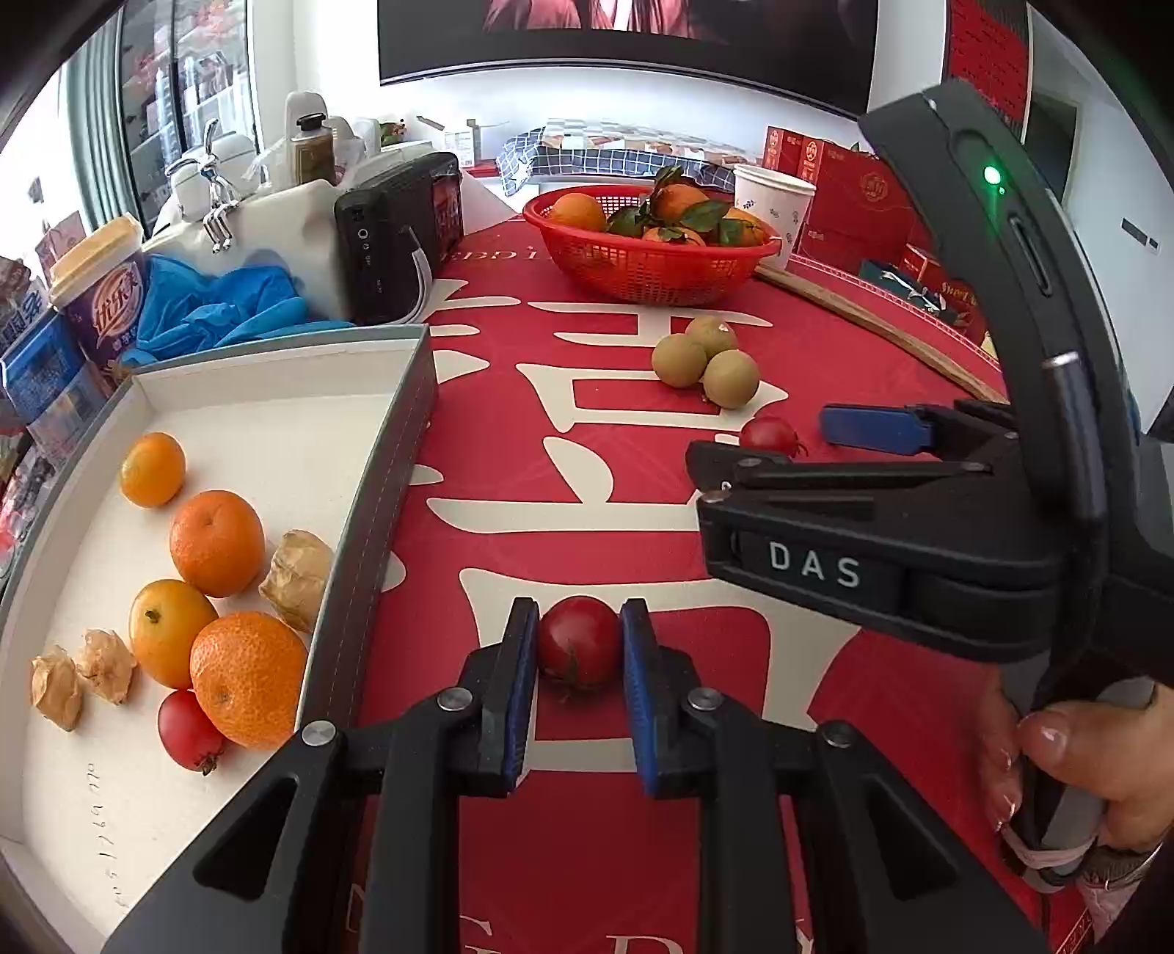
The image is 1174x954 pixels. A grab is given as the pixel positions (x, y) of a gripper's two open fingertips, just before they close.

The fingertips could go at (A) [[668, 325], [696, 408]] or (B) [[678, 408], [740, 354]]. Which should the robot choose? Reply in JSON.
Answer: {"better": "B", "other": "slips"}

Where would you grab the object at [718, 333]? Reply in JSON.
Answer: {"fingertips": [[632, 357], [776, 399]]}

